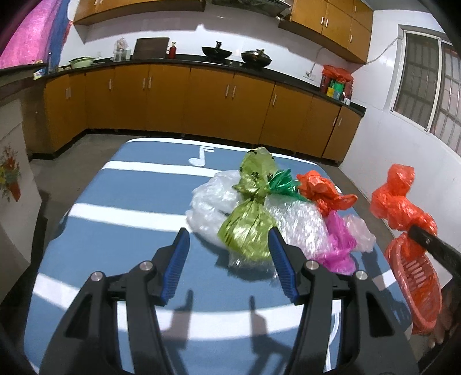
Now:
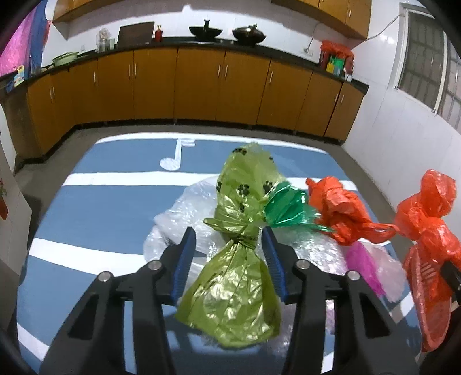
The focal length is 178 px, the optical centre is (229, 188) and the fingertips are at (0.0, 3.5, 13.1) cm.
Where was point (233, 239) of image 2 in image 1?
[251, 197]
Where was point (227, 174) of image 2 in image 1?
[245, 164]
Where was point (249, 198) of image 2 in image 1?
[258, 180]
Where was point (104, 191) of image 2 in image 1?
[143, 175]
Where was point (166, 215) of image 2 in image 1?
[202, 187]
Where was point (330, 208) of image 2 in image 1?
[311, 188]
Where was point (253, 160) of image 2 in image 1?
[261, 158]
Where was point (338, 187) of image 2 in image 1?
[316, 175]
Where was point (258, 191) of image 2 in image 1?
[264, 178]
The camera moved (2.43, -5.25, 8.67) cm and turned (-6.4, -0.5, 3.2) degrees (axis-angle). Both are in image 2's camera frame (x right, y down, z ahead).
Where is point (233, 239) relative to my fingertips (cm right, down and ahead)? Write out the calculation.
Match in image 1: (251, 197)
Lens distortion: small
Corrected for the turn = (251, 197) rotated by (6.4, 0.5, -3.2) degrees = (253, 176)
Parallax in y = 176 - 239 = -63 px
Pixels from centre = 176 - 188 = -12 px
Depth = (focal length · move down - pixels from centre · move ahead) / parallax = (178 · (-5.25) - (-12) · 8.67) / (-63) = (-934.5 - (-104.04)) / (-63) = -830.46 / (-63) = 13.2 cm
Right of the camera = (x - centre x) · depth / focal length = (233 - 229) · 13.2 / 178 = 0.3 cm
Down from the camera = (y - centre y) · depth / focal length = (239 - 188) · 13.2 / 178 = 3.8 cm
From the fingertips = (right, down, depth) - fingertips = (0.3, 3.8, 13.2) - (0.0, 3.5, 13.1) = (0.3, 0.3, 0.1) cm
Between the fingers? yes
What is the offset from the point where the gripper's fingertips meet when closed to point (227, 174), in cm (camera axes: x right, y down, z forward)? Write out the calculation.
Match in image 1: (245, 164)
Lens distortion: small
Corrected for the turn = (245, 164) rotated by (6.4, 0.5, -3.2) degrees = (245, 142)
Parallax in y = 142 - 174 = -32 px
Pixels from centre = 142 - 188 = -46 px
Depth = (focal length · move down - pixels from centre · move ahead) / parallax = (178 · (-5.25) - (-46) · 8.67) / (-32) = (-934.5 - (-398.82)) / (-32) = -535.68 / (-32) = 16.7 cm
Right of the camera = (x - centre x) · depth / focal length = (227 - 229) · 16.7 / 178 = -0.2 cm
Down from the camera = (y - centre y) · depth / focal length = (174 - 188) · 16.7 / 178 = -1.3 cm
From the fingertips = (right, down, depth) - fingertips = (-0.2, -1.3, 16.7) - (0.0, 3.5, 13.1) = (-0.2, -4.8, 3.6) cm
Between the fingers? no
